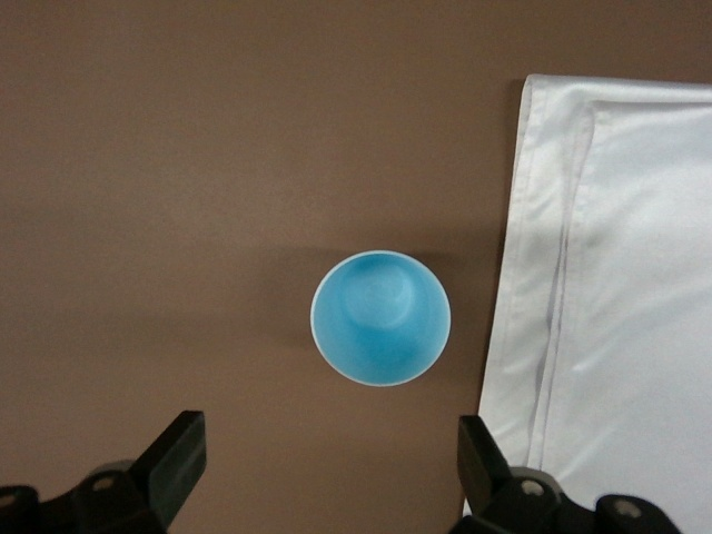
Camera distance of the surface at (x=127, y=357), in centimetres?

33.0 cm

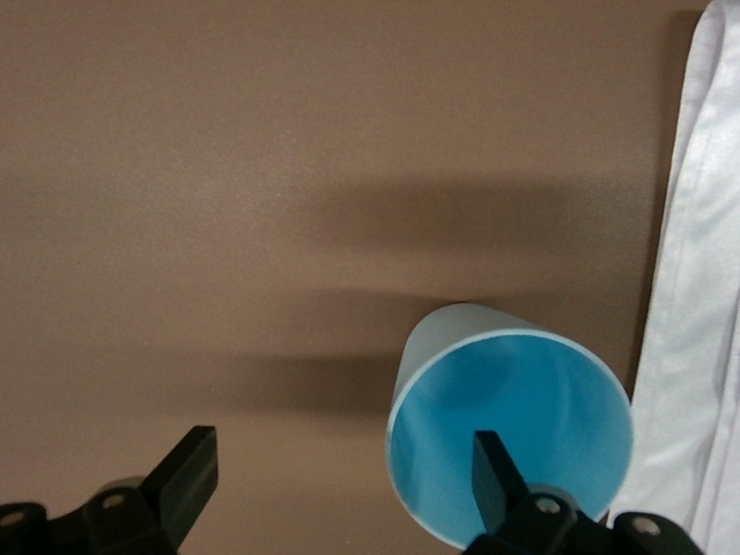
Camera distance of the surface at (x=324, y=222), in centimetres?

21.0 cm

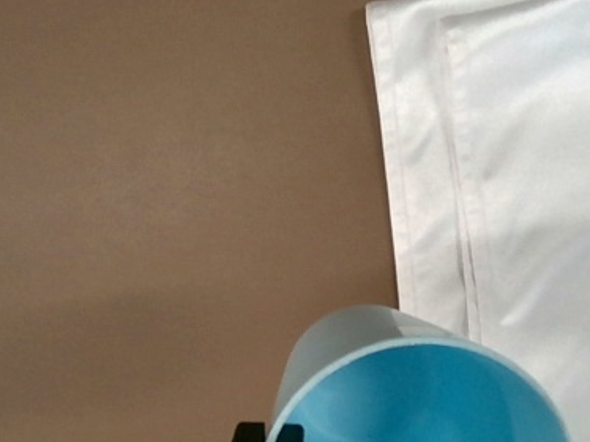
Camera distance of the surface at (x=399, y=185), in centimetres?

37.9 cm

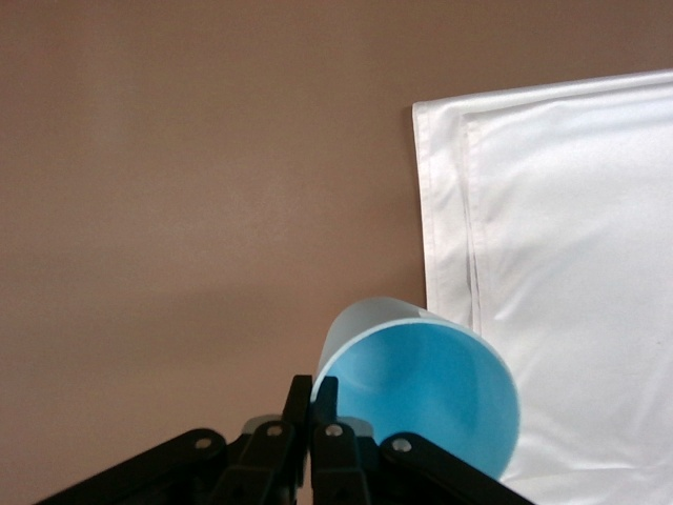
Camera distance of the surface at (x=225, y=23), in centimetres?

37.6 cm

